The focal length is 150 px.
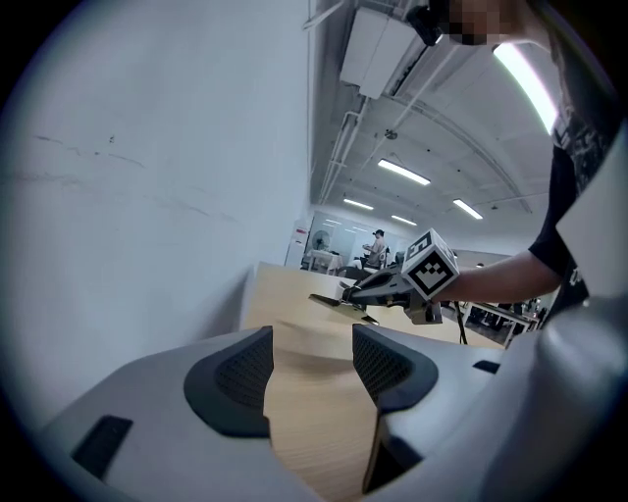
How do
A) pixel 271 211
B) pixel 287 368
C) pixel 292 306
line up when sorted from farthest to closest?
pixel 271 211, pixel 292 306, pixel 287 368

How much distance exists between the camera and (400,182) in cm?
415.1

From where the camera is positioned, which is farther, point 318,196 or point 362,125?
point 318,196

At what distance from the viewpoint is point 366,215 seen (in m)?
4.998

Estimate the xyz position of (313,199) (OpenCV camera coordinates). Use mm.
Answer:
(18, -1926, 5203)

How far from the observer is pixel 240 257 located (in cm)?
71.0

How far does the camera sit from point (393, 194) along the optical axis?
5042mm

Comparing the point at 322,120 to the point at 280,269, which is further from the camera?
the point at 322,120

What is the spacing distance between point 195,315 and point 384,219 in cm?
557.8

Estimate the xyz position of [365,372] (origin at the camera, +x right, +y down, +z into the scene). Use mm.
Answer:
(32, 74, 74)

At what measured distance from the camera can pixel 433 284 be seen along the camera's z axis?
0.181 meters

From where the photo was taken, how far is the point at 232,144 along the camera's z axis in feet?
1.236

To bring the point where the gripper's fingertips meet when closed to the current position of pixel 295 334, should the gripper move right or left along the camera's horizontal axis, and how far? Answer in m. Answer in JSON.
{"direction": "left", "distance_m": 0.047}

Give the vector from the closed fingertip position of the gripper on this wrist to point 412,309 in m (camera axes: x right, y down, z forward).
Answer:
(0.155, 0.040, 0.099)

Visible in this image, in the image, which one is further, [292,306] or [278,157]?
[278,157]

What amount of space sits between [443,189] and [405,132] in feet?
8.337

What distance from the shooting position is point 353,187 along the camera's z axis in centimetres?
541.9

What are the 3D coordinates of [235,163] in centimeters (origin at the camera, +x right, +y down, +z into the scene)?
(-27.0, -31.0, 43.4)

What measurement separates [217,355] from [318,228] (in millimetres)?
5048

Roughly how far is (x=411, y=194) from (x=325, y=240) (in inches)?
139.87

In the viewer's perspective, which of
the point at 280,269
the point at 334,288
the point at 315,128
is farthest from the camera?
the point at 315,128

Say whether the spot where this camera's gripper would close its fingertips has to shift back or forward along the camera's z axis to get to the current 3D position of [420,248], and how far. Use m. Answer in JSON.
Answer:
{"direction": "forward", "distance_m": 0.090}

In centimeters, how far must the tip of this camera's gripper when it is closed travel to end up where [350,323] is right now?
37.9

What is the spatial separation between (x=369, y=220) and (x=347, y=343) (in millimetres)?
5201

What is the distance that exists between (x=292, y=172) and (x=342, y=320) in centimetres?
144.1

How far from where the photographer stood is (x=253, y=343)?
6.9 centimetres

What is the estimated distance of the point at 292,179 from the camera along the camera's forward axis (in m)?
1.527
